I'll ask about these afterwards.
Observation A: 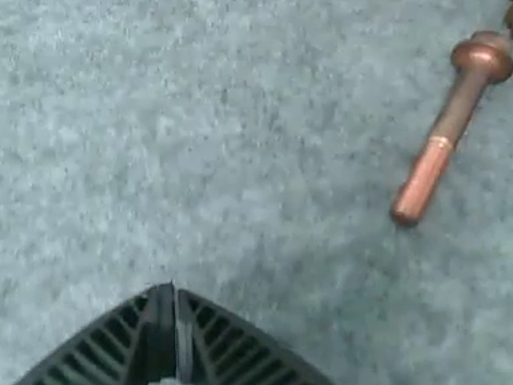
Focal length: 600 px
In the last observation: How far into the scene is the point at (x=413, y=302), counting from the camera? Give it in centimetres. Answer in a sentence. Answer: Seen from the camera, the point at (x=413, y=302) lies at a depth of 18.5 centimeters.
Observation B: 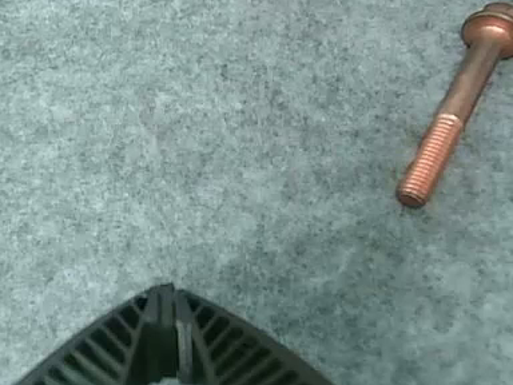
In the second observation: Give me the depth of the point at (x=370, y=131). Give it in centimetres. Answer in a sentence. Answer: The picture puts the point at (x=370, y=131) at a depth of 20.0 centimeters.
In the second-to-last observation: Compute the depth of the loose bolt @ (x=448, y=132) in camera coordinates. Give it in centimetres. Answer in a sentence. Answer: Looking through the camera, the loose bolt @ (x=448, y=132) is about 20.0 centimeters away.
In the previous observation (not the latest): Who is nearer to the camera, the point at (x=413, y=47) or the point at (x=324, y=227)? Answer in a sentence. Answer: Weighing the point at (x=413, y=47) against the point at (x=324, y=227) for camera distance, the nearer is the point at (x=324, y=227).
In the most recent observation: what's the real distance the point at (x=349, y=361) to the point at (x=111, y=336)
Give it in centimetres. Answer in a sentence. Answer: The distance from the point at (x=349, y=361) to the point at (x=111, y=336) is 8.1 centimeters.
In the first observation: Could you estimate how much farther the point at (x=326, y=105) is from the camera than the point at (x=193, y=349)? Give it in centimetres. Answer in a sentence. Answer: The range offset of the point at (x=326, y=105) beyond the point at (x=193, y=349) is 10.2 centimeters.
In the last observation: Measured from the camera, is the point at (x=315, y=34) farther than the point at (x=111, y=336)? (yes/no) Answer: Yes
